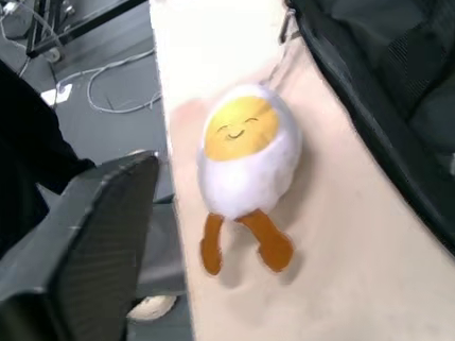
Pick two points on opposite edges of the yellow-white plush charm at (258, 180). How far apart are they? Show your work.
True size ≈ 5.2 cm
Edges: (198, 180), (292, 180)
Apparent size = 292 − 198 = 94 px
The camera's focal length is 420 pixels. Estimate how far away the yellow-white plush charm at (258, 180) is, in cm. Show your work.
Distance from the camera = focal length × true size / apparent size = 420 × 5.2 / 94 = 23.2 cm
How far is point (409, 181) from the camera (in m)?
0.199
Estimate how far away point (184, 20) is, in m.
0.395
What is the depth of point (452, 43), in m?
0.198
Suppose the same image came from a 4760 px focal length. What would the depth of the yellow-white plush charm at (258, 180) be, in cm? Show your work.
Distance from the camera = focal length × true size / apparent size = 4760 × 5.2 / 94 = 263.3 cm
